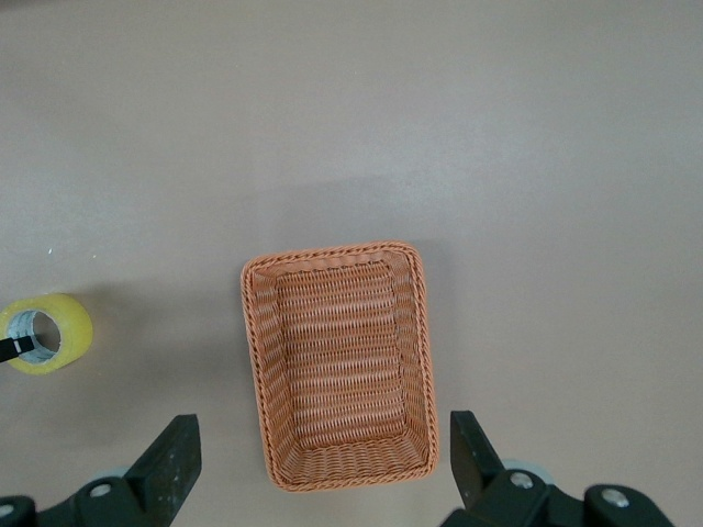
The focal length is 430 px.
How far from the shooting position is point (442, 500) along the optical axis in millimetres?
643

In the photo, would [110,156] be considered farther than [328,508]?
No

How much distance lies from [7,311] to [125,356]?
0.553ft

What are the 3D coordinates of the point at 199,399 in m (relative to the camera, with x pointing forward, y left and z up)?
(0.639, 0.234, -0.202)

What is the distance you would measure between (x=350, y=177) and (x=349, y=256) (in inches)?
4.45

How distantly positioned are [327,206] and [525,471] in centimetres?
52.6

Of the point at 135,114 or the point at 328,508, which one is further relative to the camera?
the point at 328,508

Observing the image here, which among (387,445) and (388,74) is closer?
(388,74)

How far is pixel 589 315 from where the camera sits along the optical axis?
0.62 m

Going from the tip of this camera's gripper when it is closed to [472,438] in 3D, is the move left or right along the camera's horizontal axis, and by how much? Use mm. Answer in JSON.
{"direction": "right", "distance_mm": 47}

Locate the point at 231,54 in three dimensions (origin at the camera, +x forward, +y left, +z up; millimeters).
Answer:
(584, 170, 292)

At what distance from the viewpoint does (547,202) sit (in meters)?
0.60

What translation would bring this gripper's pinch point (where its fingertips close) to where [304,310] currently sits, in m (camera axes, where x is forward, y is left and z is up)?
(0.456, 0.061, -0.006)

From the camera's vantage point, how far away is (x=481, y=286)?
24.36 inches

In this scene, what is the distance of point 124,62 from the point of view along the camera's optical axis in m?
0.59

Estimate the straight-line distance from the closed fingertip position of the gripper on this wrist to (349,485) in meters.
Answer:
0.47

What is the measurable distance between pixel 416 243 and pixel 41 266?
1.833 feet

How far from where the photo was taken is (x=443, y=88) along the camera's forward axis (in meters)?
0.59

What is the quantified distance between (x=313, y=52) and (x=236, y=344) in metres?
0.43

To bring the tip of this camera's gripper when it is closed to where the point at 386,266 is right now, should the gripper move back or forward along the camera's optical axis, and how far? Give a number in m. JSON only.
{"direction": "forward", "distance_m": 0.446}

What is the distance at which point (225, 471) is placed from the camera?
64.7 centimetres

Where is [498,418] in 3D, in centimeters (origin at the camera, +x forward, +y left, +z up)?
(63.9, -21.7, -23.2)

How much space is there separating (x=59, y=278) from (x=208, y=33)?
418 millimetres

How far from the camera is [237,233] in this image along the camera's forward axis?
2.010 feet

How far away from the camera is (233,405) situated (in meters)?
0.64
